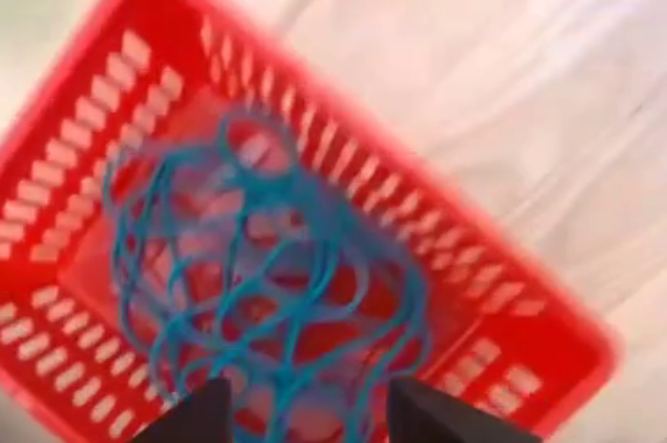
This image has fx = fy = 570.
To aim the arm at the red basket @ (168, 50), jog it 1.4 inches to the left and 2.7 inches up.
The forward distance from the fingertips along the gripper's pointing direction to the red basket @ (168, 50) is 3.2 inches.
